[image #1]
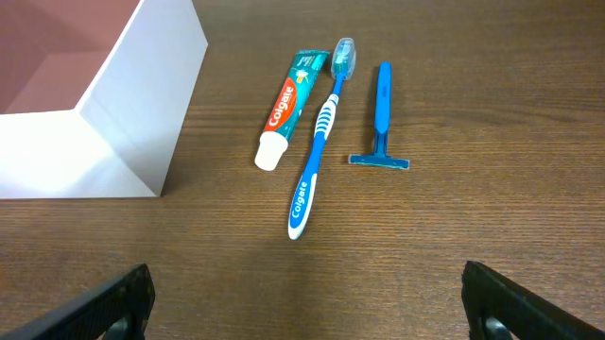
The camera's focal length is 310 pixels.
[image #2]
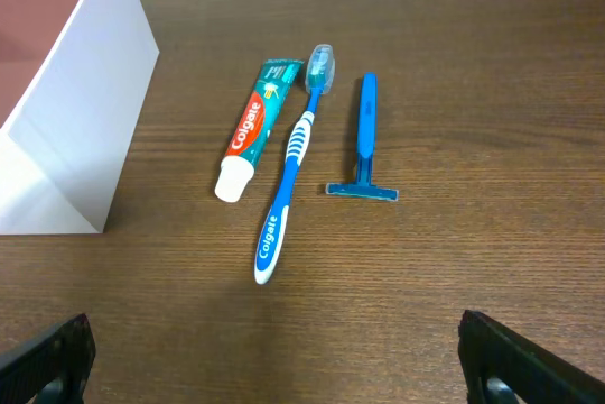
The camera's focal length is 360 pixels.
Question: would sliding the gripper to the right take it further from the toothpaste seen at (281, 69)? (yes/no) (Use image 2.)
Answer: no

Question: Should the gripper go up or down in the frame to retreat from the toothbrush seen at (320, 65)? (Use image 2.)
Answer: down

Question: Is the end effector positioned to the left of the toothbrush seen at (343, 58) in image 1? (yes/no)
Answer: yes

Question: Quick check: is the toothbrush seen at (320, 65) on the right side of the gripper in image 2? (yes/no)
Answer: yes

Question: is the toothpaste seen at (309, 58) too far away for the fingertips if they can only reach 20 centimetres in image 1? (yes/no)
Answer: yes

